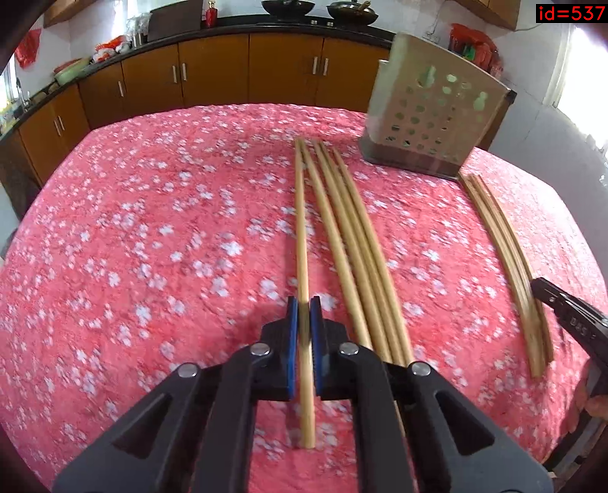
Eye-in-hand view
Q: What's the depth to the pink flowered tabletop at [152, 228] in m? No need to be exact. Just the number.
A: 0.15
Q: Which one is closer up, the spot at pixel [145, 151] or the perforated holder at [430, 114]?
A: perforated holder at [430, 114]
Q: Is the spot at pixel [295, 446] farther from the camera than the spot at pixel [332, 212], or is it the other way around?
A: spot at pixel [332, 212]
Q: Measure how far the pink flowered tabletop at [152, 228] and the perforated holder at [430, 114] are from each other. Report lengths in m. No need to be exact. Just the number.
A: 0.26
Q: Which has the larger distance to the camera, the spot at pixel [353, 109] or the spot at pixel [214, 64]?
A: spot at pixel [353, 109]
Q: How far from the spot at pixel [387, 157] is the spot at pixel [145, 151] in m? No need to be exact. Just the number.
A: 0.27
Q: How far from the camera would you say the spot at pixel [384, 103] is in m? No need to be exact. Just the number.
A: 0.17
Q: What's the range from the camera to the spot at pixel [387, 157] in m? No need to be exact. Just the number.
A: 0.22
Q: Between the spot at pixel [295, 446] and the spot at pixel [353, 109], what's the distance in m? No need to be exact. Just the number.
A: 1.46
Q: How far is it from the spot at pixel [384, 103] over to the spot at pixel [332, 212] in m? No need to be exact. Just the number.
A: 0.12
